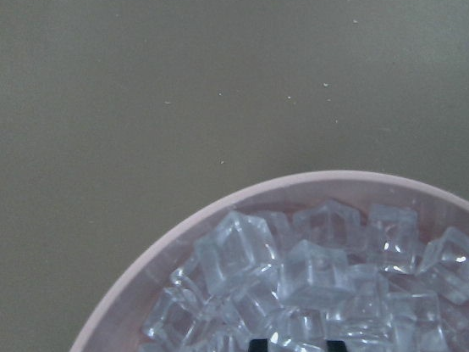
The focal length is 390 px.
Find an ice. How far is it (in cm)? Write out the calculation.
Location: (313, 282)
Edges: (279, 271), (348, 278)
Size in pixels = sqrt((348 - 279)^2 + (278 - 271)^2) = 69 px
Physical size: about 2.9 cm
Depth = focal length * physical size / size in pixels = 390 * 2.9 / 69 = 16.4 cm
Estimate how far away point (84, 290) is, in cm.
21.5
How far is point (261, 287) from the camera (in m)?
0.160
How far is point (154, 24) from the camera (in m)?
0.248
